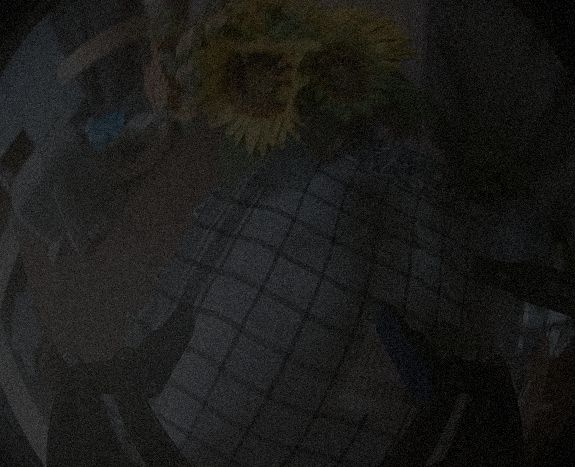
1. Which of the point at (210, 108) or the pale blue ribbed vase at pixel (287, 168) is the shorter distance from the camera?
the point at (210, 108)
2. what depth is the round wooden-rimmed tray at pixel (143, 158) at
32.9 centimeters
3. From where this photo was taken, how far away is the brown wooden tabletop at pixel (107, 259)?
27.4 centimeters
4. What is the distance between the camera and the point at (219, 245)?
28.3 centimeters
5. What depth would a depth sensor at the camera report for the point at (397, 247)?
29.0 centimeters
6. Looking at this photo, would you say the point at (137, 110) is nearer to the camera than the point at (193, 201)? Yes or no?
no
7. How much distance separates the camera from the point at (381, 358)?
17.6 centimeters
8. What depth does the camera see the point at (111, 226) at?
30.0 centimeters
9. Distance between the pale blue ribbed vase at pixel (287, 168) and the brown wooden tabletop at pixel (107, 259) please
31.8 centimeters
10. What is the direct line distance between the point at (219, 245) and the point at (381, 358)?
23.3 centimeters
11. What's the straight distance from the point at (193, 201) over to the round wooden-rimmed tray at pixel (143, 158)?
15.4 centimeters
